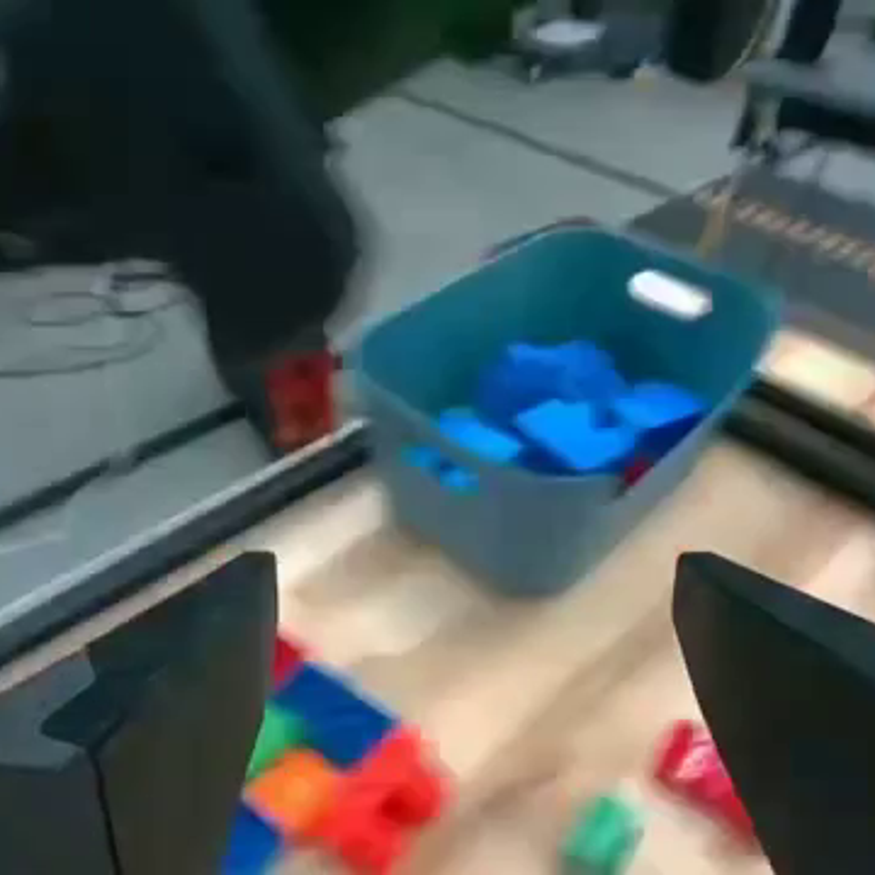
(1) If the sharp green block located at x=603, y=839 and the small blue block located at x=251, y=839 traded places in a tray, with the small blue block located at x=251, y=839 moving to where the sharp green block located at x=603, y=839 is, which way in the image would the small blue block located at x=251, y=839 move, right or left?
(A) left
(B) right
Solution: B
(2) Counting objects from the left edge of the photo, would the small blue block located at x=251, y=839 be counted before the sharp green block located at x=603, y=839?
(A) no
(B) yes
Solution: B
